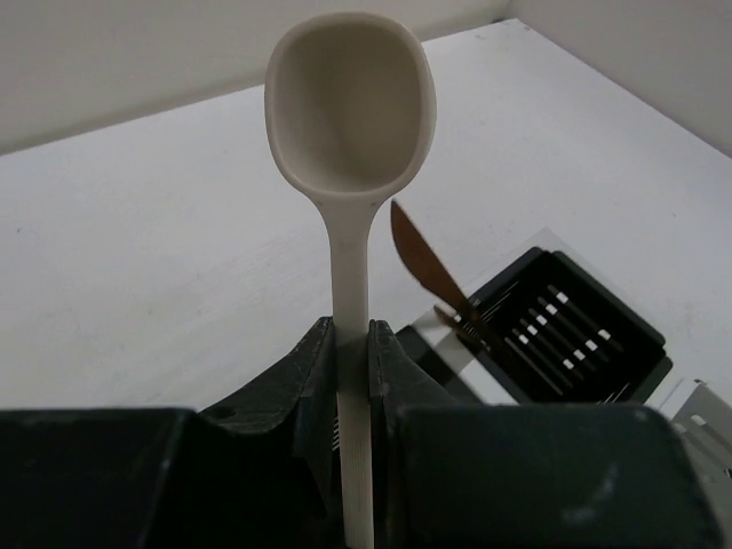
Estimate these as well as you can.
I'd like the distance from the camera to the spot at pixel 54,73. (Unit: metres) 0.367 metres.
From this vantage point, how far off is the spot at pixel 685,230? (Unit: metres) 0.470 metres.
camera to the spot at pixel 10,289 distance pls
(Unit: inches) 12.4 inches.
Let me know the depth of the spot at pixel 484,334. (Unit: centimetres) 20.5 centimetres.
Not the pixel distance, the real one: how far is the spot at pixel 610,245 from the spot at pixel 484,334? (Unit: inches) 11.9 inches.
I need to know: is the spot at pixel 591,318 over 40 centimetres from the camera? No.
